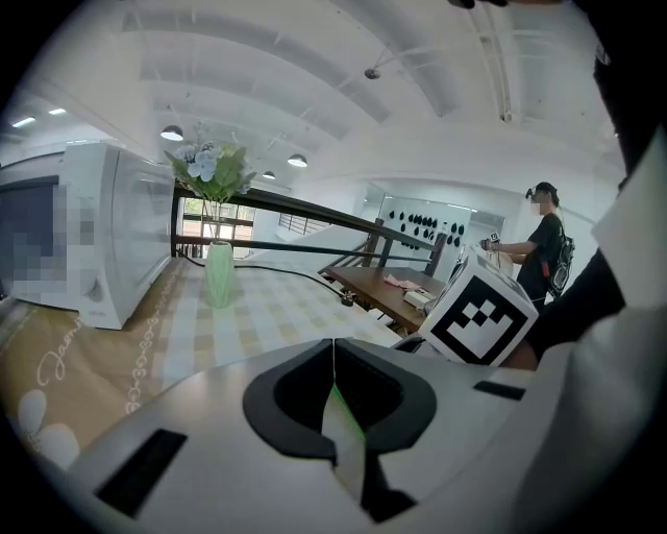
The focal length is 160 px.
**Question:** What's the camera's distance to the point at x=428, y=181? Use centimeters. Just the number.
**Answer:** 243

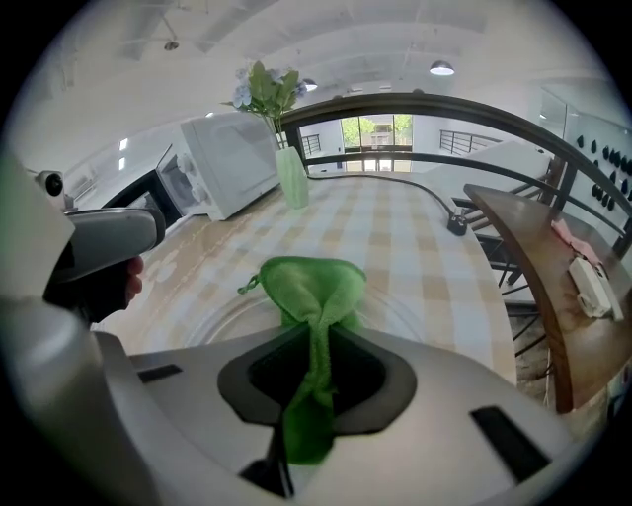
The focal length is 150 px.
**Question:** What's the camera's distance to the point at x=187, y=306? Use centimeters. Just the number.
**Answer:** 17

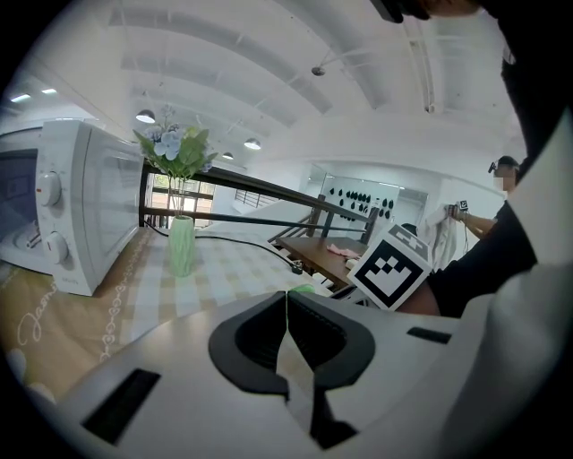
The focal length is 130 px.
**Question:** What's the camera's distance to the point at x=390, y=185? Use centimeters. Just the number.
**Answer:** 342

